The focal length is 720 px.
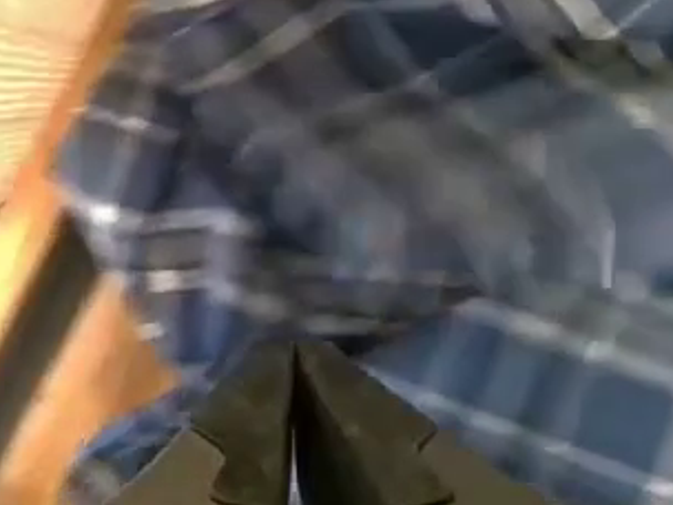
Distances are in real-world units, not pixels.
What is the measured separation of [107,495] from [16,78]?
13.6 centimetres

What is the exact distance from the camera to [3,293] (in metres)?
0.251

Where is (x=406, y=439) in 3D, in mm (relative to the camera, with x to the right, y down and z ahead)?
(7, 19, 73)

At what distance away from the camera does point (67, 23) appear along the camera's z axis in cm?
20.2

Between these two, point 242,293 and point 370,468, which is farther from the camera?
point 242,293

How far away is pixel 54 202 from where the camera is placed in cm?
24.4

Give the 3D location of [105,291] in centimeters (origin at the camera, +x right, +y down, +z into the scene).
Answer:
(-8.6, 1.4, 25.5)

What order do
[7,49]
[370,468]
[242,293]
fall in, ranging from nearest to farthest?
[370,468] → [7,49] → [242,293]

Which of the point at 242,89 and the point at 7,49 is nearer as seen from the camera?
the point at 7,49

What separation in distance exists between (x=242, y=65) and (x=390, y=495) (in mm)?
172

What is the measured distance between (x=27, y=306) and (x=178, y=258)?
8.3 centimetres

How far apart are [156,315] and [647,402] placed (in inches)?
5.18

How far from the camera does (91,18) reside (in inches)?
8.63

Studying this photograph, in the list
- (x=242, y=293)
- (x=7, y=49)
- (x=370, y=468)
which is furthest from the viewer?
(x=242, y=293)

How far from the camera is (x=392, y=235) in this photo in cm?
20.1

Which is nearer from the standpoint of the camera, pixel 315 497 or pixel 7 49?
pixel 315 497

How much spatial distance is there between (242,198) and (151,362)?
0.086m

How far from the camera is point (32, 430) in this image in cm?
26.1

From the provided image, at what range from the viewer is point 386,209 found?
0.662ft

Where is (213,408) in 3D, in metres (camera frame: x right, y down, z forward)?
(-0.014, 0.017, 0.077)

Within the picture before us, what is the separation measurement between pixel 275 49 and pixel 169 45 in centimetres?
3.4

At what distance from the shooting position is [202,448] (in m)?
0.068

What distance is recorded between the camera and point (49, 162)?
24.4 centimetres
